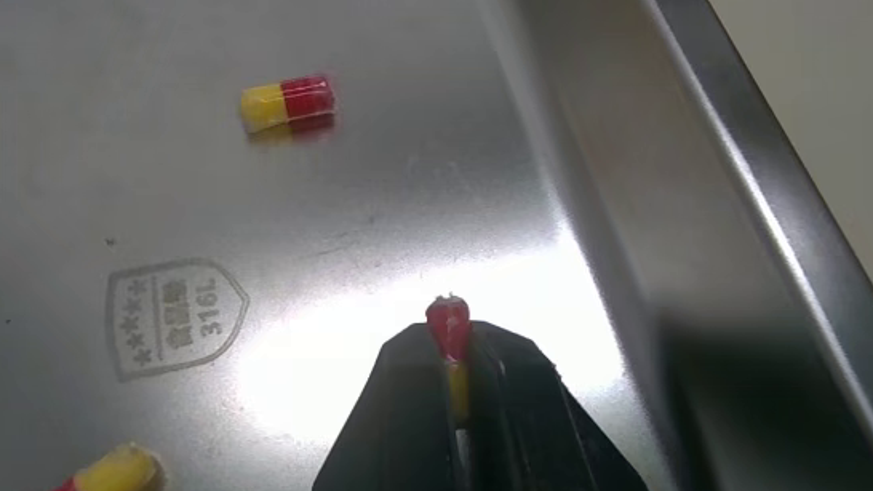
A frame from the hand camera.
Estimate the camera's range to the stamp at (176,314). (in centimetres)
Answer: 10.9
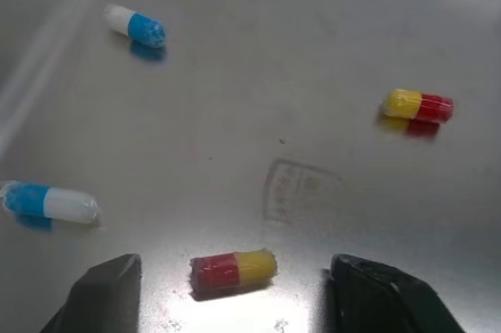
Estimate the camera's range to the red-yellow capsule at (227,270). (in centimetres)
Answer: 10.0
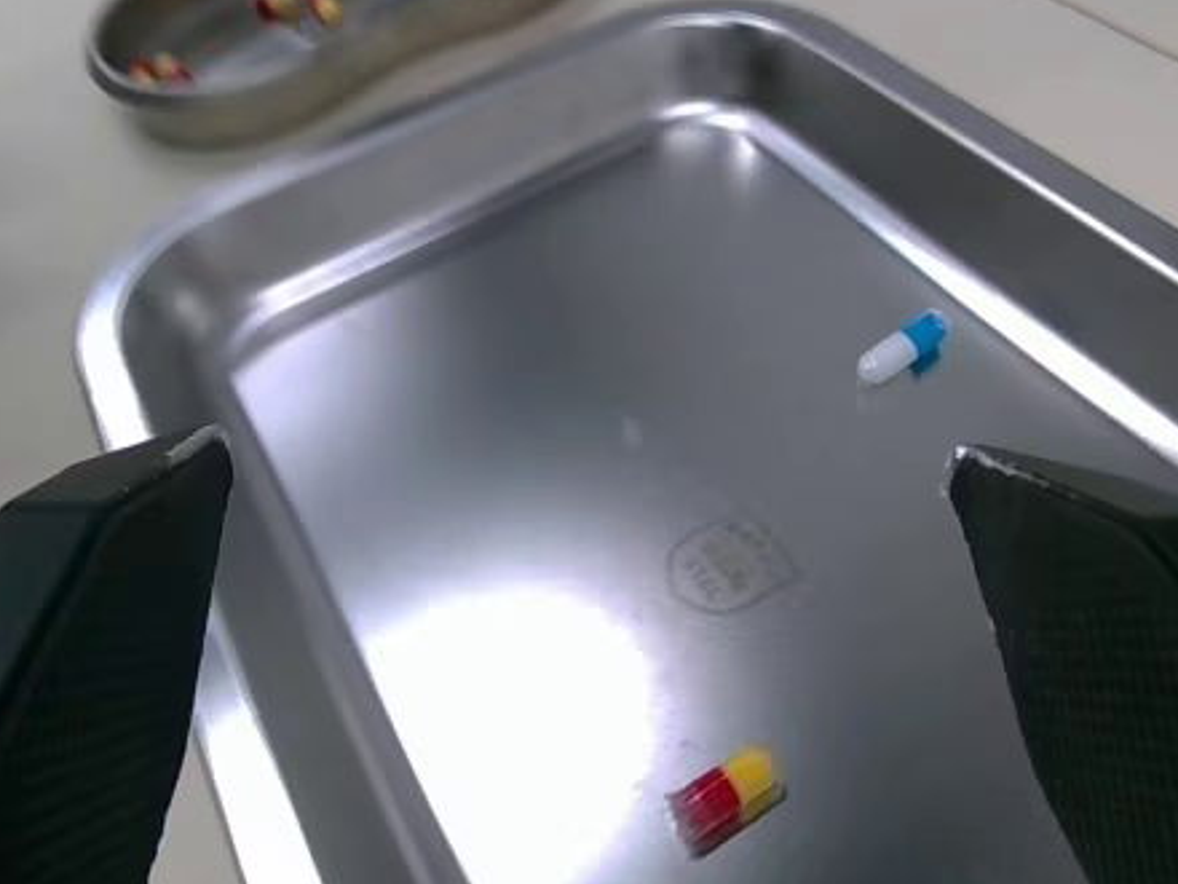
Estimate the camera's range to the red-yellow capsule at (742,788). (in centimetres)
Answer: 17.9
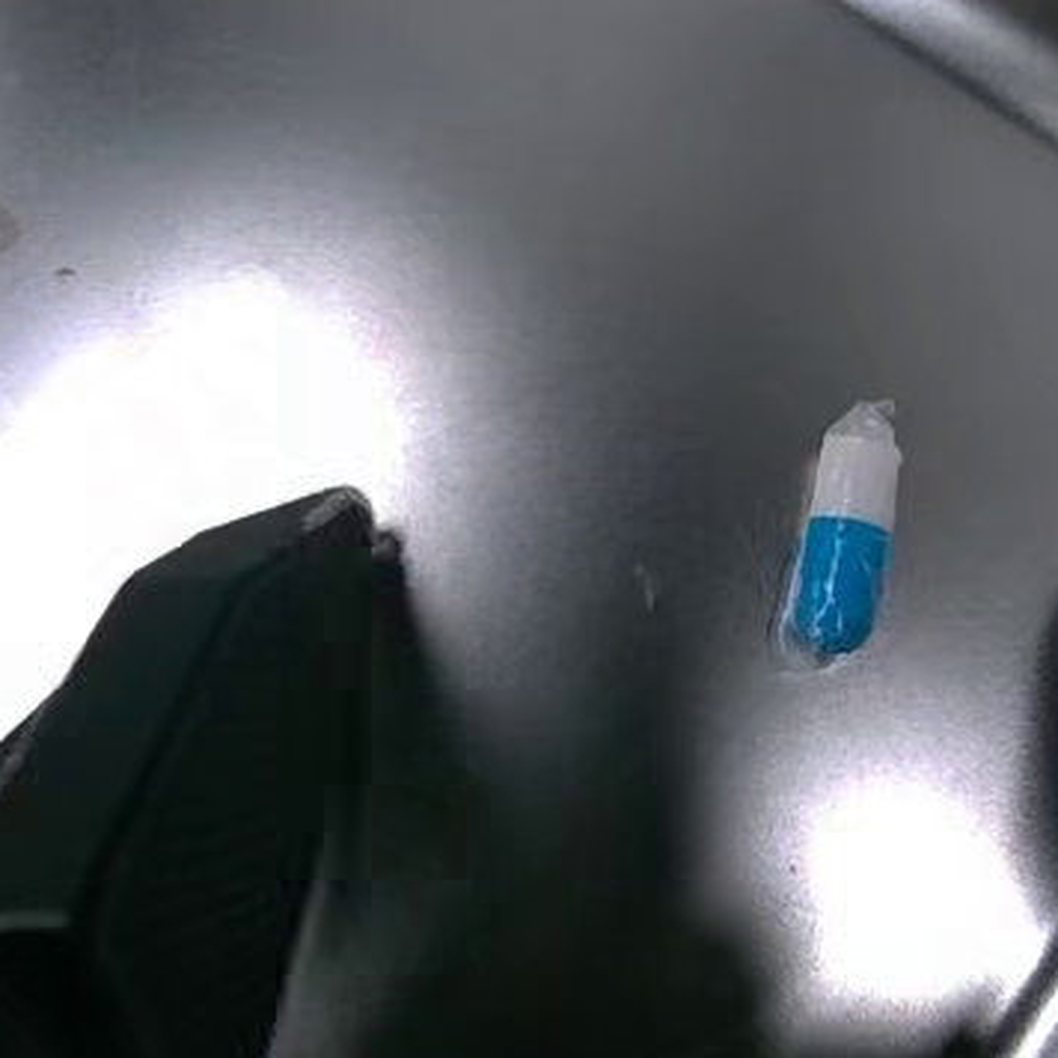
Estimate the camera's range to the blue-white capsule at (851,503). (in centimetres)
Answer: 10.7
